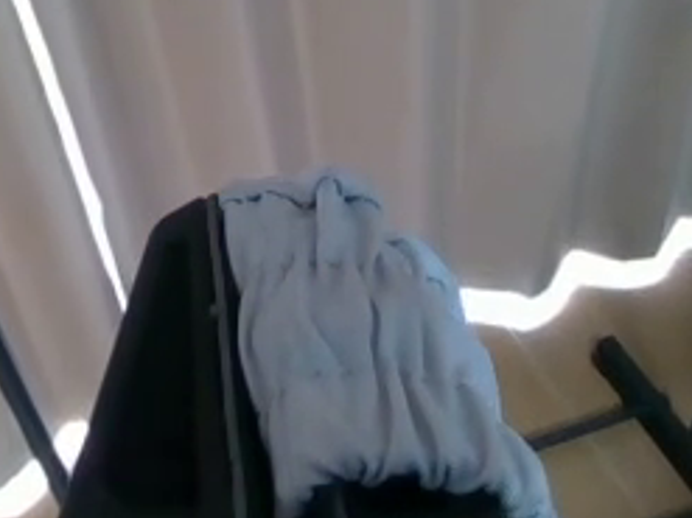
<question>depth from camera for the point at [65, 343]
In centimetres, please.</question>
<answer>~108.7 centimetres</answer>
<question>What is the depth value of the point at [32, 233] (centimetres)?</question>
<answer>~95.0 centimetres</answer>
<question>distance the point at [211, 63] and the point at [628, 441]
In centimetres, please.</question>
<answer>~72.8 centimetres</answer>
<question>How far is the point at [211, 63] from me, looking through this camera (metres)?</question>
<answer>~0.869 metres</answer>
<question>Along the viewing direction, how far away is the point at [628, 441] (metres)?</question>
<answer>~1.229 metres</answer>
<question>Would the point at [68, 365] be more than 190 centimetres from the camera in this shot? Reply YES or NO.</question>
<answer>NO</answer>
